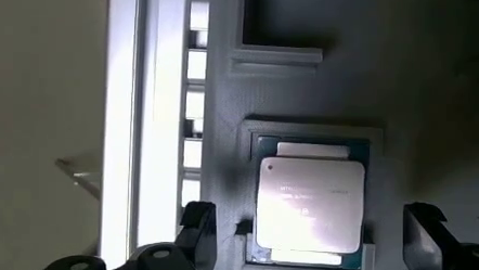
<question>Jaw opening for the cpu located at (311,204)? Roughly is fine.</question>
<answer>4cm</answer>
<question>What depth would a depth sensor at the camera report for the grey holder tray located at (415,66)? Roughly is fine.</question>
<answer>18cm</answer>
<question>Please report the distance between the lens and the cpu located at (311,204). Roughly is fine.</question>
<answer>17cm</answer>
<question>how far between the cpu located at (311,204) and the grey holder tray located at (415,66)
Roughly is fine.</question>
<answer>7cm</answer>
